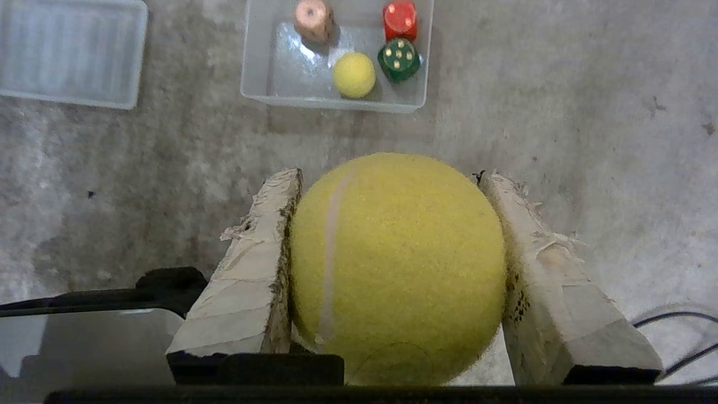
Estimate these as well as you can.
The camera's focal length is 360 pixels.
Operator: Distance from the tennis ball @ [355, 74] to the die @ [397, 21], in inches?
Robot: 3.9
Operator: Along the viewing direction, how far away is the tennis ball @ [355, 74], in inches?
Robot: 20.6
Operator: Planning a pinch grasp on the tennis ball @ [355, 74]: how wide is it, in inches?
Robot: 2.4
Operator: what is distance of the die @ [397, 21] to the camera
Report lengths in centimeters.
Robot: 52.2
